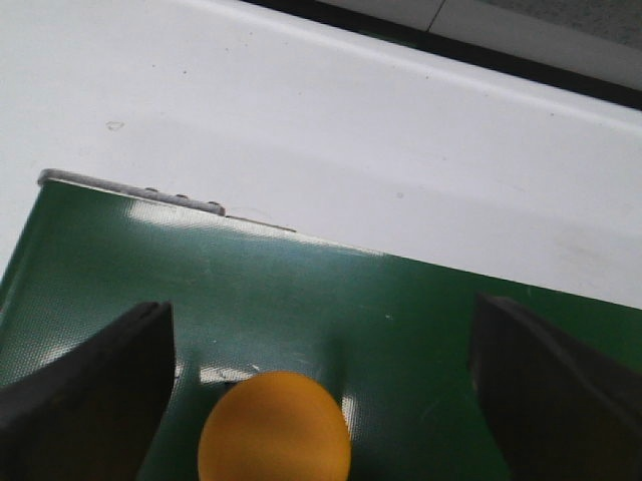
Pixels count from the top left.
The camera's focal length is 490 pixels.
### If you stretched a string from pixel (262, 55) straight to pixel (215, 54), how long would it be?
It's about 3.1 centimeters.

### Next, the distance between pixel (2, 162) and pixel (590, 30).
Roughly 36.0 centimeters in a straight line.

### Next, the distance between pixel (594, 365) and pixel (222, 260).
Approximately 15.8 centimeters.

### In this image, is pixel (377, 117) over 74 centimeters away from the camera?
no

